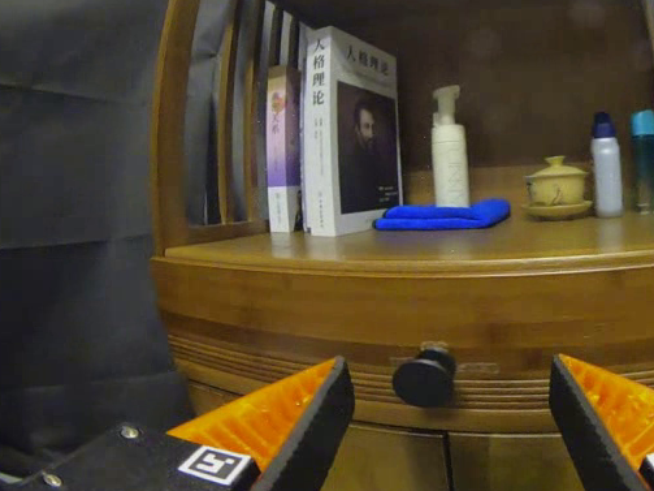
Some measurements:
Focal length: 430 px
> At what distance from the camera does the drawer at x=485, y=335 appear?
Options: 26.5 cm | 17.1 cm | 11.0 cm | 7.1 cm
26.5 cm
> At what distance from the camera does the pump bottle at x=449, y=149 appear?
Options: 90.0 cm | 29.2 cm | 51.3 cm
51.3 cm
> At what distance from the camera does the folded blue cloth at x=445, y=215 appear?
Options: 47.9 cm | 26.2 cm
47.9 cm
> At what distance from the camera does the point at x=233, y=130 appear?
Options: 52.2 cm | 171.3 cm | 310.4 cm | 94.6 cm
52.2 cm
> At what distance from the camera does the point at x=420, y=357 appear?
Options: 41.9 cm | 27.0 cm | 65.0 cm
27.0 cm
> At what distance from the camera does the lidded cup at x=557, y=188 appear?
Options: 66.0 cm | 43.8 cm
43.8 cm
